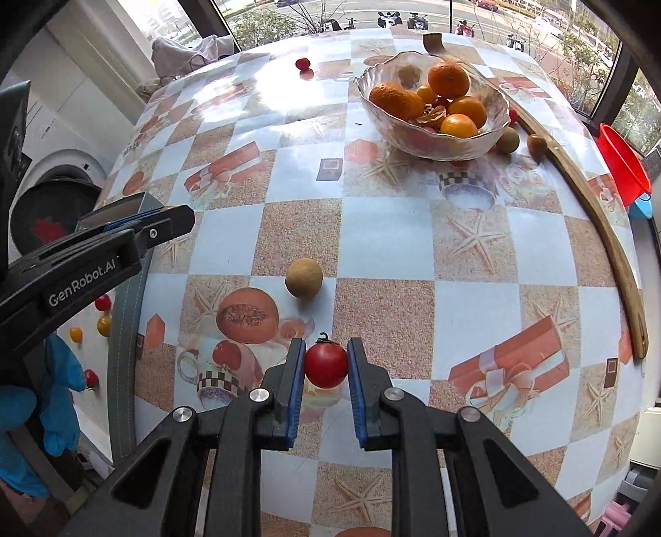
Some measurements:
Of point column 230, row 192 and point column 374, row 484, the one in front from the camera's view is point column 374, row 484.
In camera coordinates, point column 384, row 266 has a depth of 168 mm.
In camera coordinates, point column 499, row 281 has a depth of 148 mm.
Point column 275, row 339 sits 167 mm from the camera.
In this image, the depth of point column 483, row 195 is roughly 169 mm.
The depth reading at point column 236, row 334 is 174 mm.
